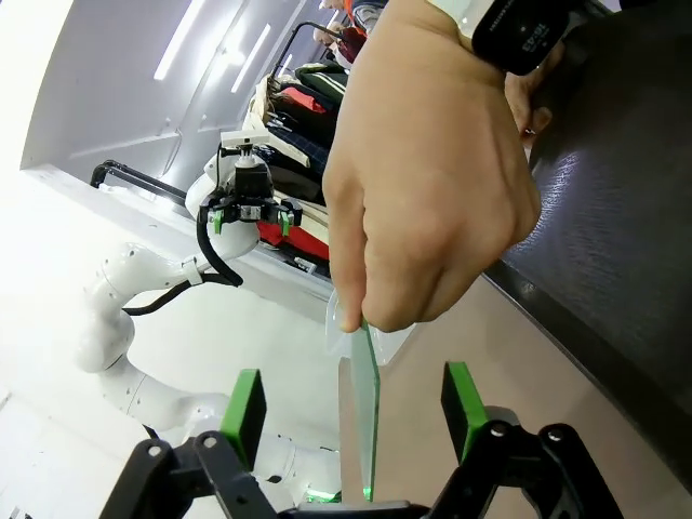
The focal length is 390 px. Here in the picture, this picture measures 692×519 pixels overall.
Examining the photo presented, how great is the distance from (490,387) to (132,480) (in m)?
0.369

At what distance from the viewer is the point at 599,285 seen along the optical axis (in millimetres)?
231

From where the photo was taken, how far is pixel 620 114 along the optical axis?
0.796 ft

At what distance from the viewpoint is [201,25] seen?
9.377 feet

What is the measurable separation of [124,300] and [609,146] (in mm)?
824

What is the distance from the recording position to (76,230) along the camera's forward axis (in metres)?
1.668

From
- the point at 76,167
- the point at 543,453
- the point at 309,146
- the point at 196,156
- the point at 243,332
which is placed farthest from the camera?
the point at 196,156

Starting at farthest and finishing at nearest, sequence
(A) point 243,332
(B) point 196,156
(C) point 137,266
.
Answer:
(B) point 196,156
(A) point 243,332
(C) point 137,266

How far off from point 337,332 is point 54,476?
2748 mm

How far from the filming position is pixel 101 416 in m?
2.170

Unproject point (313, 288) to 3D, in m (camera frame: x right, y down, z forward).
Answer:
(-0.193, 0.113, 2.239)

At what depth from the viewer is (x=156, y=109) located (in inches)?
118.01

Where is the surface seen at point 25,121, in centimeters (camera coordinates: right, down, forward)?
(-167.9, -76.8, 143.0)

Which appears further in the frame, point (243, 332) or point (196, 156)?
point (196, 156)

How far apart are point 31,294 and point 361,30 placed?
2.981 m

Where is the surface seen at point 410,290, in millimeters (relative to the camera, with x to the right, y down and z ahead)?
(29, 10, 174)

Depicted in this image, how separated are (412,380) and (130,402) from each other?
607 millimetres

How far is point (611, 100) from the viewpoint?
25.3 cm

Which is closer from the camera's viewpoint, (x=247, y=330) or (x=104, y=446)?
(x=247, y=330)

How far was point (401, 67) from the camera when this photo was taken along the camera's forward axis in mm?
161

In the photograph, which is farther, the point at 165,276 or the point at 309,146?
the point at 309,146

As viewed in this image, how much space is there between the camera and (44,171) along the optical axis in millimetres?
1700

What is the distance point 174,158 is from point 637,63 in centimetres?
449.7
